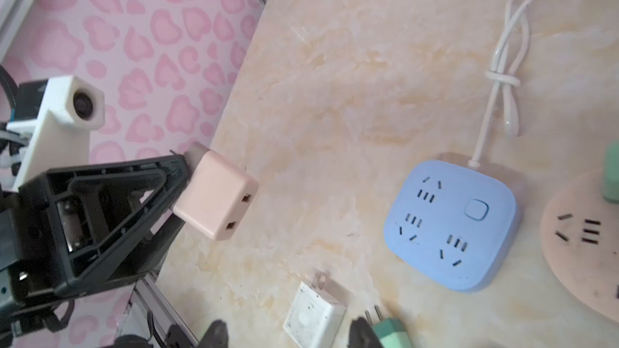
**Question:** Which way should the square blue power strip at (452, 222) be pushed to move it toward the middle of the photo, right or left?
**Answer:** left

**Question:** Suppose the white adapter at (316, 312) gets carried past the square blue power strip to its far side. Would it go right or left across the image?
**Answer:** right

